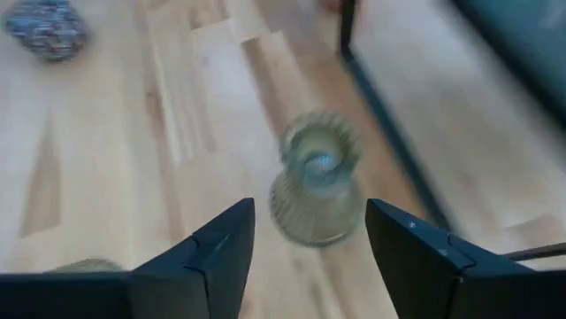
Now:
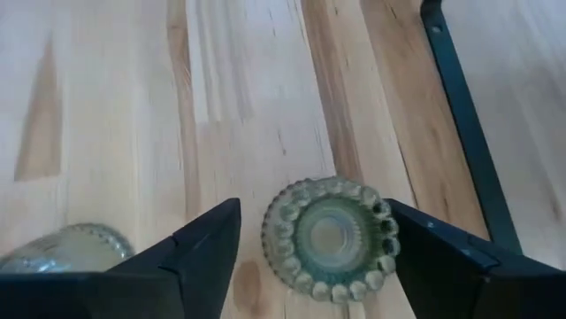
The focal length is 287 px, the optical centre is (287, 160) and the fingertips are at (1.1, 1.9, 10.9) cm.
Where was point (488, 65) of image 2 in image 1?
[400, 80]
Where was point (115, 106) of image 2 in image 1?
[105, 162]
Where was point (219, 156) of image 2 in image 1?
[194, 185]
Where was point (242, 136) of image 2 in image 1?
[211, 166]
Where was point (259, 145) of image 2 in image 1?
[226, 171]
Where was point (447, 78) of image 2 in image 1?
[371, 97]
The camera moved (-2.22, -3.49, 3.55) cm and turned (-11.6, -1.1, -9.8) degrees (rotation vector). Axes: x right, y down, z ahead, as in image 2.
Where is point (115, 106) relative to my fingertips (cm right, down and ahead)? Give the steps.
Same point in image 1: (105, 162)
Lens distortion: small
Without the rotation = (105, 162) rotated by (11.6, 1.1, 9.8) degrees = (115, 72)
Disparity in y = 72 - 106 = -34 px
Pixels from centre = 72 - 160 = -88 px
Depth = (focal length * move down - pixels from centre * move ahead) / disparity = (287 * (-3.49) - (-88) * 3.55) / (-34) = (-1001.63 - (-312.4)) / (-34) = -689.23 / (-34) = 20.3 cm
Right of the camera ≈ -12.4 cm
Down from the camera ≈ -3.8 cm
From the fingertips = (right, down, depth) - fingertips = (-12.4, -3.8, 20.3) - (1.1, 1.9, 10.9) = (-13.5, -5.7, 9.4) cm
Between the fingers? no
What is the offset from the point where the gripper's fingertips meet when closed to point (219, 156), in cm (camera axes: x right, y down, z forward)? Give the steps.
Same point in image 1: (194, 185)
Lens distortion: small
Without the rotation = (194, 185) rotated by (11.6, 1.1, 9.8) degrees = (201, 111)
Disparity in y = 111 - 156 = -45 px
Pixels from centre = 111 - 160 = -49 px
Depth = (focal length * move down - pixels from centre * move ahead) / disparity = (287 * (-3.49) - (-49) * 3.55) / (-45) = (-1001.63 - (-173.95)) / (-45) = -827.68 / (-45) = 18.4 cm
Right of the camera = (x - centre x) * depth / focal length = (219 - 287) * 18.4 / 287 = -4.4 cm
Down from the camera = (y - centre y) * depth / focal length = (156 - 160) * 18.4 / 287 = -0.3 cm
From the fingertips = (right, down, depth) - fingertips = (-4.4, -0.3, 18.4) - (1.1, 1.9, 10.9) = (-5.5, -2.2, 7.5) cm
Between the fingers? no
